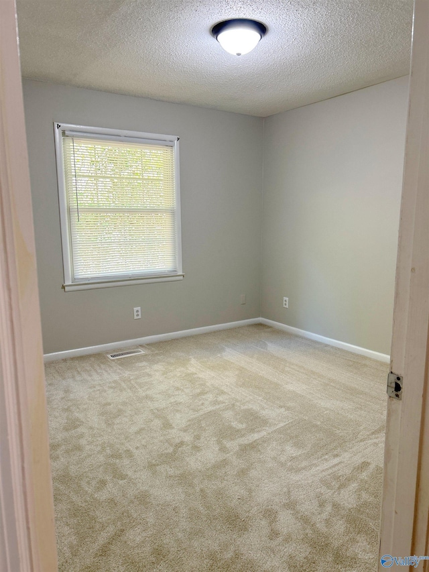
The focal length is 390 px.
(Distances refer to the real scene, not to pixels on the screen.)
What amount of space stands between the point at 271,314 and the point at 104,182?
8.27 ft

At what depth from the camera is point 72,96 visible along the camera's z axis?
3549 millimetres

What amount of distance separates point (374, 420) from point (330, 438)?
0.42m

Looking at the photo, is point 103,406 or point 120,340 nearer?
point 103,406

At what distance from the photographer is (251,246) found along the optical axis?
488 centimetres

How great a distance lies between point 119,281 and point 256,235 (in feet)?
6.04

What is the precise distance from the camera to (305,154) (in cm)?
424

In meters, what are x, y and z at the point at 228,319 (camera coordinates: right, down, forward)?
(0.18, 0.42, 4.84)

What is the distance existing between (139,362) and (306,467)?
2013 mm

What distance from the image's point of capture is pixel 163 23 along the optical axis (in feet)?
7.72

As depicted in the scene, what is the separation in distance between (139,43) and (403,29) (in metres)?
1.69

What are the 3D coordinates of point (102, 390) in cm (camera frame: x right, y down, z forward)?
(-89, 83, 311)

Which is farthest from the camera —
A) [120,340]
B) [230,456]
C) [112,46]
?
[120,340]

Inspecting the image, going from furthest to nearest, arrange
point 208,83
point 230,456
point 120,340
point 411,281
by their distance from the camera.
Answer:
point 120,340
point 208,83
point 230,456
point 411,281

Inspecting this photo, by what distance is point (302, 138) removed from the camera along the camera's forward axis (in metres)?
4.24

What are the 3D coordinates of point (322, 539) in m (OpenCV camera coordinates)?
(0.45, 1.06, 1.64)

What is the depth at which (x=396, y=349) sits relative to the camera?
851 millimetres

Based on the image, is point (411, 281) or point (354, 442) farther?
point (354, 442)

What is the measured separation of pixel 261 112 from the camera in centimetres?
447

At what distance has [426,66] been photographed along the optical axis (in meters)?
0.73

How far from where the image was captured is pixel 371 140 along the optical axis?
141 inches

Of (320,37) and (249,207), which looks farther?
(249,207)

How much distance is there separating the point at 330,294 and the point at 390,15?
98.9 inches
